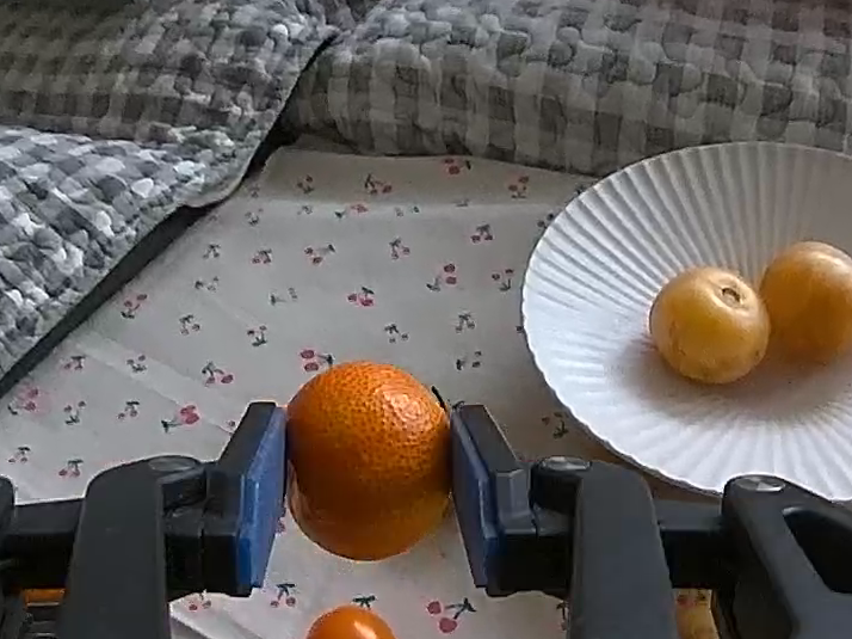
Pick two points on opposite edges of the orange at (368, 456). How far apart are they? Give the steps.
Physical span: about 3.3 cm
Edge pixels: (366, 362), (371, 559)
Span in the image = sqrt((371 - 366)^2 + (559 - 362)^2) = 197 px
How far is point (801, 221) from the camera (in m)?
0.38
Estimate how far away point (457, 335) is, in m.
0.40
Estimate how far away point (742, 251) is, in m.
0.38
